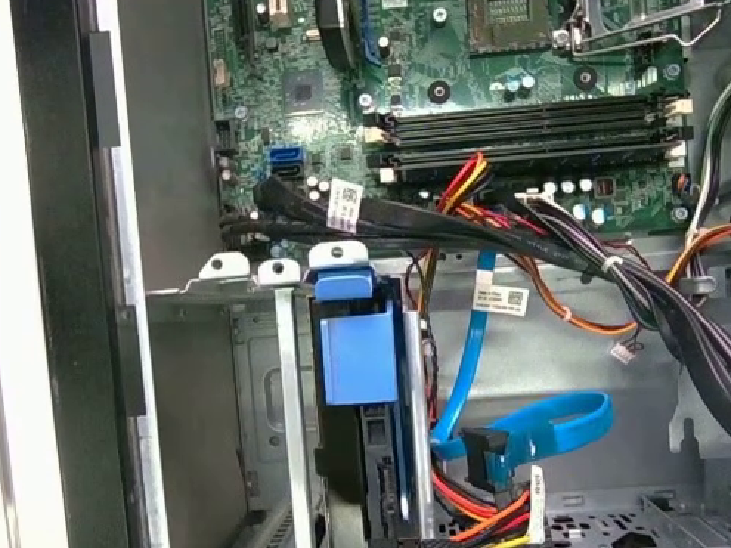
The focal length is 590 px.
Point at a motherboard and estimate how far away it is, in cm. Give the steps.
Pixel: (374, 84)
Opposite edges: (214, 106), (688, 106)
Apparent span = 688 - 214 = 474 px
Real span ~ 23.8 cm
Depth = focal length * real span / apparent span = 590 * 23.8 / 474 = 29.6 cm
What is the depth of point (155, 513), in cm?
16.9
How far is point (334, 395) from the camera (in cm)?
17.4
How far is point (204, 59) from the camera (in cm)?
30.5
